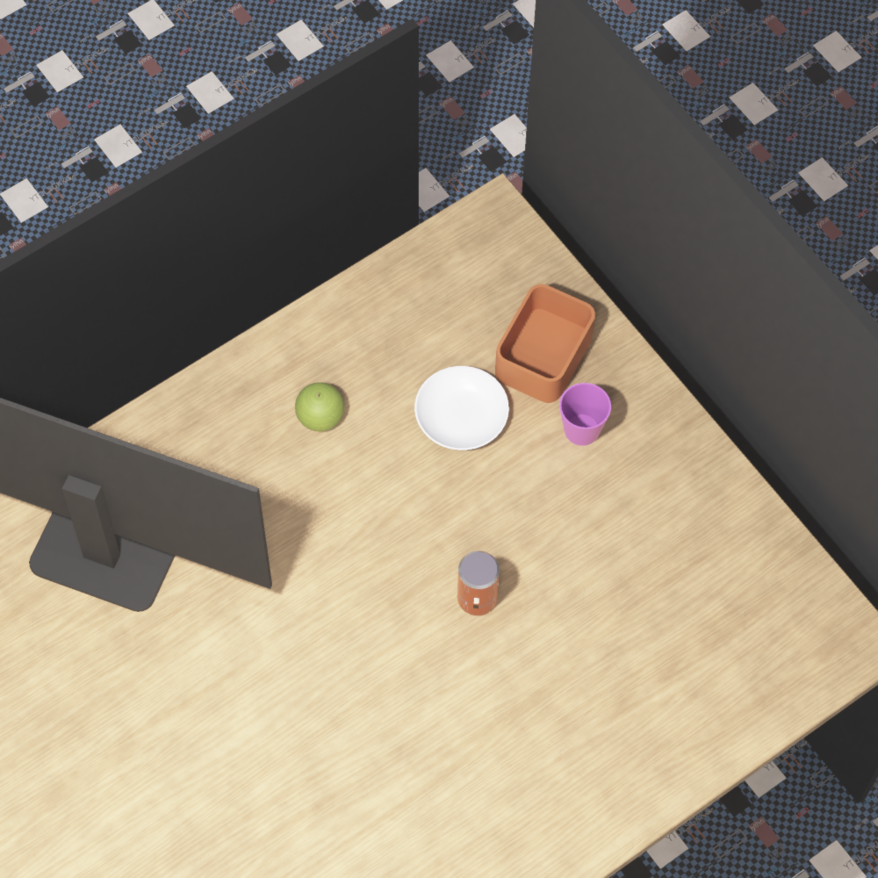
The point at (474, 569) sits 13 feet from the camera.
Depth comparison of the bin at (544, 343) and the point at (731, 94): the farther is the point at (731, 94).
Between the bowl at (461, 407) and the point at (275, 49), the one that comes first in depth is the bowl at (461, 407).
